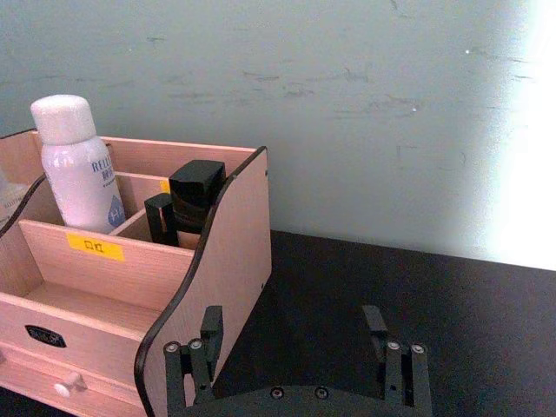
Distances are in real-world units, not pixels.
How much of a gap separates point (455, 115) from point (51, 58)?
0.48 m

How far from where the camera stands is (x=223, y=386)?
0.25 metres

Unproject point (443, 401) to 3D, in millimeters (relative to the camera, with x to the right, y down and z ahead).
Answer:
(117, 135, 237)

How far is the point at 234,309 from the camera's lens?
0.28 meters

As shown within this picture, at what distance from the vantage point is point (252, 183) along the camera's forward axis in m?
0.28

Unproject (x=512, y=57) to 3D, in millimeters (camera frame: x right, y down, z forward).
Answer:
(203, -130, 291)

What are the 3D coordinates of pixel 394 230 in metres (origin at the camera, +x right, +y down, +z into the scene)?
(0.139, 0.026, 0.400)

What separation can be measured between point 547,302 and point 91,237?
0.40 meters

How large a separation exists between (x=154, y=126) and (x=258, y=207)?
218 millimetres

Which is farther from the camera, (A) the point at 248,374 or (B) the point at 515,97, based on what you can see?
(B) the point at 515,97

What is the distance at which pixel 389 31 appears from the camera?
0.31 m

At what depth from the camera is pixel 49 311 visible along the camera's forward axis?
19.8cm

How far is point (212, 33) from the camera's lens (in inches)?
13.95

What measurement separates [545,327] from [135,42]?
0.50m

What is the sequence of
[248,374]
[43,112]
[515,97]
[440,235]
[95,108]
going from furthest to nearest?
[95,108] → [440,235] → [515,97] → [248,374] → [43,112]

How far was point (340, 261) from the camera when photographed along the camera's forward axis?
373 mm

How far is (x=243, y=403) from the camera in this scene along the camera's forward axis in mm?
101

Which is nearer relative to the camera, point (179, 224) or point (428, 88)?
point (179, 224)

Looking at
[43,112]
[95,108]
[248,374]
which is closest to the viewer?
[43,112]

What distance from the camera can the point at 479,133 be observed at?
0.33m

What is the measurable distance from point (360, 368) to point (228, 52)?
32.4 centimetres

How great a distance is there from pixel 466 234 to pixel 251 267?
0.808ft
